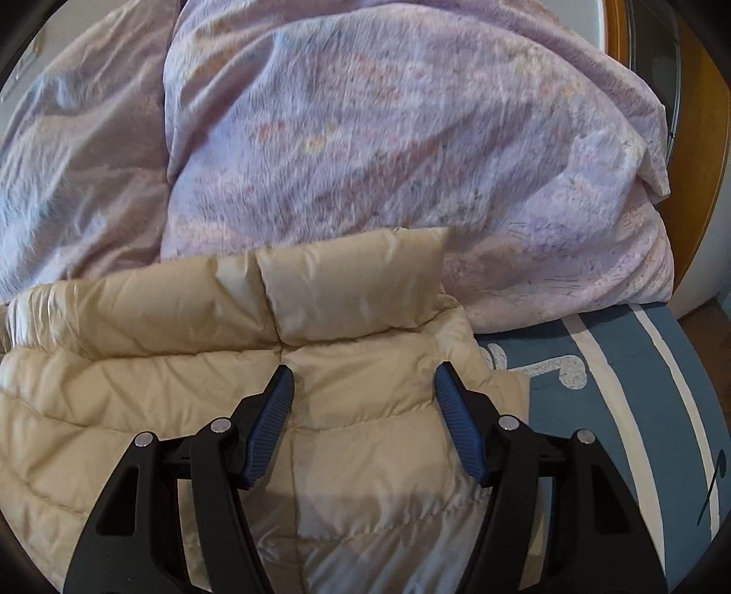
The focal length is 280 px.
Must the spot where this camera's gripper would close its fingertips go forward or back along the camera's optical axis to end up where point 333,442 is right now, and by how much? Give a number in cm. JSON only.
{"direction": "back", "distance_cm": 2.2}

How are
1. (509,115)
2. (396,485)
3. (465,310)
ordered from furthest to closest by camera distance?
1. (465,310)
2. (509,115)
3. (396,485)

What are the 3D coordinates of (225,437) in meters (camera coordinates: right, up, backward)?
(-0.040, -0.040, -0.066)

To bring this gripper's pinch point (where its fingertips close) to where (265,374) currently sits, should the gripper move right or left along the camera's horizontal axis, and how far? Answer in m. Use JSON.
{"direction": "left", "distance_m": 0.047}

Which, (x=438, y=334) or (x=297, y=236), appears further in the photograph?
(x=297, y=236)

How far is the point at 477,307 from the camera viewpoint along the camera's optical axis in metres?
0.190

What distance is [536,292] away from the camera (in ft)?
0.584

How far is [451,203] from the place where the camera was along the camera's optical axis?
15.3cm

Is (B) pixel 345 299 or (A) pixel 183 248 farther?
(A) pixel 183 248

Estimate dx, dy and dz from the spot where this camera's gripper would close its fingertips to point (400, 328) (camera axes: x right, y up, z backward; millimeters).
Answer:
(16, 21, -6)

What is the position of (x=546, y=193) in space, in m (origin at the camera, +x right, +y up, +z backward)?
(0.112, 0.064, -0.140)

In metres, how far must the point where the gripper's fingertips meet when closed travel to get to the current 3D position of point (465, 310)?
0.098

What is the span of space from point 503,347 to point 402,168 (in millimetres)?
145

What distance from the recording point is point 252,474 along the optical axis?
62 mm

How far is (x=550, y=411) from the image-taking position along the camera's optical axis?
150mm

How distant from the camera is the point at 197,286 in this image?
113 mm

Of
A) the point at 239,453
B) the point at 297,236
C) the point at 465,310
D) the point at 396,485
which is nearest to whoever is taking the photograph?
the point at 239,453

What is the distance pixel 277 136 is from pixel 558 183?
172 mm

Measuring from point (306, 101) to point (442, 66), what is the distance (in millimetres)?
75

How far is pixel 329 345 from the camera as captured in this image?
0.430 feet

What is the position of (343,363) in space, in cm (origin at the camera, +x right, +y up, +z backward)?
(-1.0, -3.0, -12.4)

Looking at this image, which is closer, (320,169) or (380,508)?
(380,508)

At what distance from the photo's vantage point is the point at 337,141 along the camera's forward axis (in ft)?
0.444

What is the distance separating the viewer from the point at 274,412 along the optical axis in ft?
0.291

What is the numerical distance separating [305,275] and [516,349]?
16.6 cm

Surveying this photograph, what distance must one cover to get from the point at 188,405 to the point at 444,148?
0.184 meters

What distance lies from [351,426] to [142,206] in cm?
24.5
